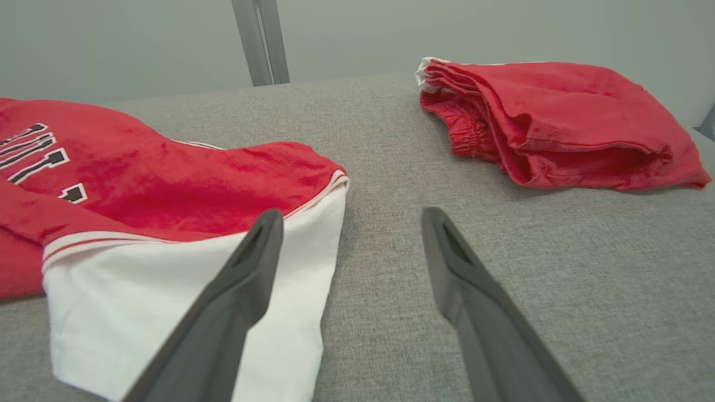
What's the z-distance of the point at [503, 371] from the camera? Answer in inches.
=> It's 2.5 inches away.
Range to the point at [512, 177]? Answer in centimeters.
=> It's 21.7 centimeters away.
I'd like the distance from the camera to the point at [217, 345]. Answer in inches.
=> The point at [217, 345] sits about 2.7 inches away.
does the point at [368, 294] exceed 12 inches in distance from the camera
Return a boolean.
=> False
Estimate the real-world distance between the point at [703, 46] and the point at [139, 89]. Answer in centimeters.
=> Close to 115.0 centimeters.
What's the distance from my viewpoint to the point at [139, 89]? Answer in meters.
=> Estimated at 0.653 meters.
